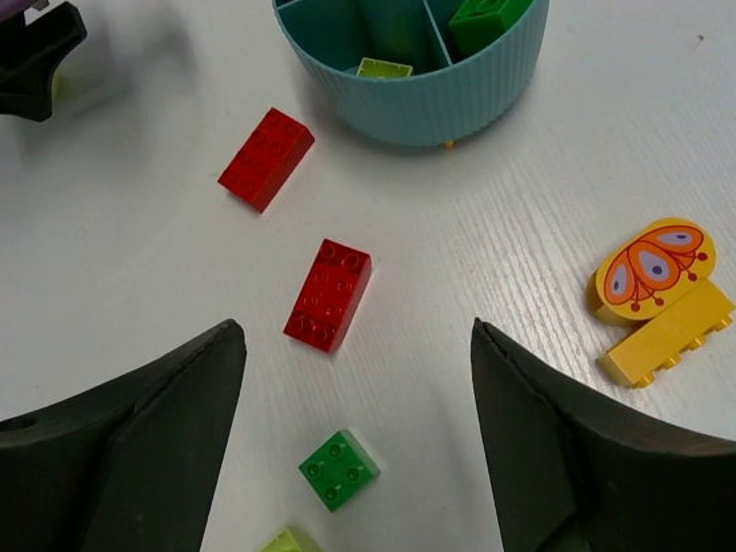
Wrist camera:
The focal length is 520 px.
Estimate depth: the orange bricks at <659, 303>. In cm, please. Round it. Reply in plain English.

26 centimetres from the camera.

Would you say the teal bowl at <414, 96> sits under 40 centimetres away from the camera?

Yes.

For this image, determine the depth of point <163, 522>. In cm, please. Round it. Reply in plain English.

Approximately 10 centimetres.

Depth estimate for point <387, 356>, please. In cm, please. Round it. Reply in plain English.

The depth is 32 centimetres.

